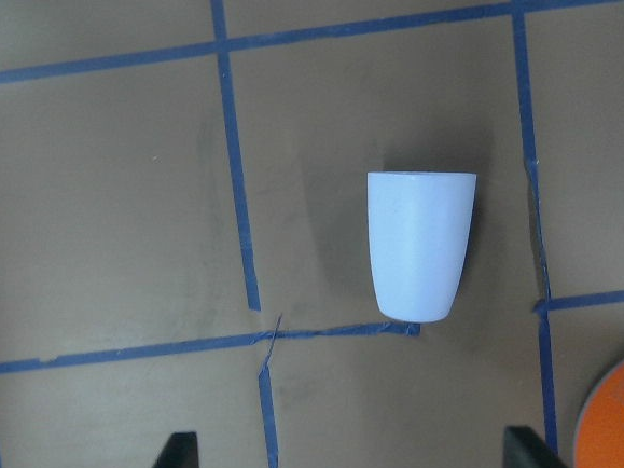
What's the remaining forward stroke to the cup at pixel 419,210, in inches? 7.5 in
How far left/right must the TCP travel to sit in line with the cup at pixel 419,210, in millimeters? right by 61 mm
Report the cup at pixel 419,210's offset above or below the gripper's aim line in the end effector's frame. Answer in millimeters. up by 72 mm
